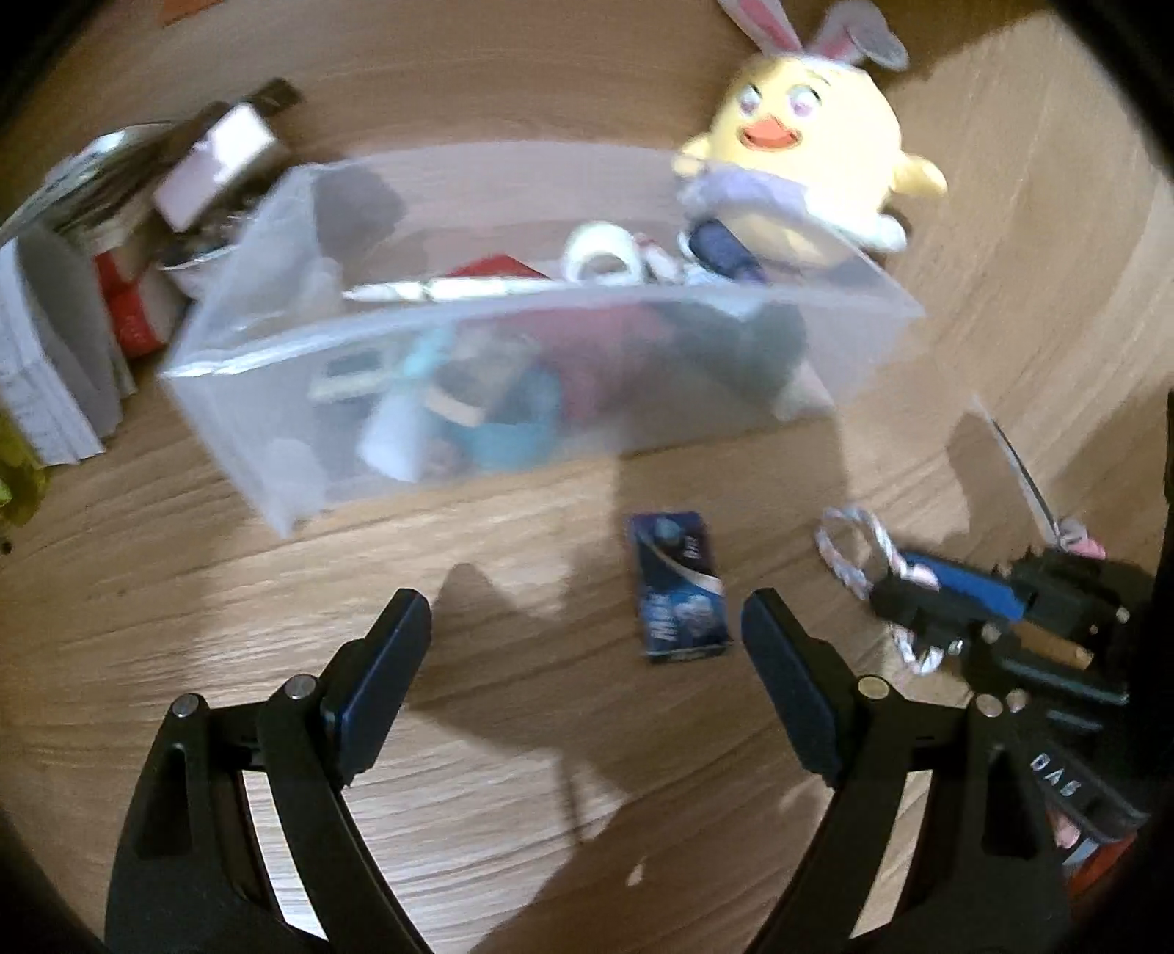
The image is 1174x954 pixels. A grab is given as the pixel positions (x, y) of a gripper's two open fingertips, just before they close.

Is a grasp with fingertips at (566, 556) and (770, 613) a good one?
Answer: No

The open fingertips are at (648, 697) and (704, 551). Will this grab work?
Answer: No

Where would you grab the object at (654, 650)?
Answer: [[569, 624], [756, 553]]

